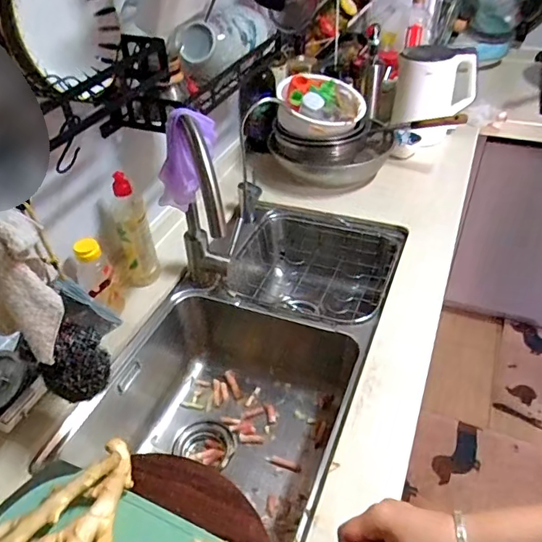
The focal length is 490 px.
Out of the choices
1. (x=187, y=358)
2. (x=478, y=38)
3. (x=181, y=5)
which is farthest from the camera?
(x=478, y=38)

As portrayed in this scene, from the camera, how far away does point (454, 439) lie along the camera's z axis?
5.091 ft

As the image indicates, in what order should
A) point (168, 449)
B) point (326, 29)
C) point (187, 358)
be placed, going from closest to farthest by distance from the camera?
point (168, 449) < point (187, 358) < point (326, 29)

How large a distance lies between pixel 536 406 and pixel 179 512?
1458mm

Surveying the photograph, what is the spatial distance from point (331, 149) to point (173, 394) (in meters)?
0.645

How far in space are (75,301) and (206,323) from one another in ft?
1.125

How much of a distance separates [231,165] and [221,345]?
1.517ft

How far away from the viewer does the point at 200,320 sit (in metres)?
0.936

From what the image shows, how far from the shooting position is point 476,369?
1.736 m

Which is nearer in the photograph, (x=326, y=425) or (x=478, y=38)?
(x=326, y=425)

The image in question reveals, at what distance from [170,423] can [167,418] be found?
0.61 inches

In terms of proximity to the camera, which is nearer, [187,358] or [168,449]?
[168,449]

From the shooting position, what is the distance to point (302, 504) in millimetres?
793

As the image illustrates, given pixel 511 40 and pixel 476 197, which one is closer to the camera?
pixel 476 197

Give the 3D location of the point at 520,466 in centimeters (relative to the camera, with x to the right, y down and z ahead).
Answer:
(76.1, 59.8, 148.1)

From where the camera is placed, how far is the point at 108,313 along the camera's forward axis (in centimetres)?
66.2

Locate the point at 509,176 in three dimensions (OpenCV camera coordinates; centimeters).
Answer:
(73.5, -29.1, 152.3)

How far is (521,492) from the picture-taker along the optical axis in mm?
1432

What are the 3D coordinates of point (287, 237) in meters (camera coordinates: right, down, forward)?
(0.037, -0.075, 1.127)

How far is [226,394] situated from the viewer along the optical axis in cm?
95.7

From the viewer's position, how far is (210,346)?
969 millimetres

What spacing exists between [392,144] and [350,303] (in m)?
0.514

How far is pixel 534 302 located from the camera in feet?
5.991
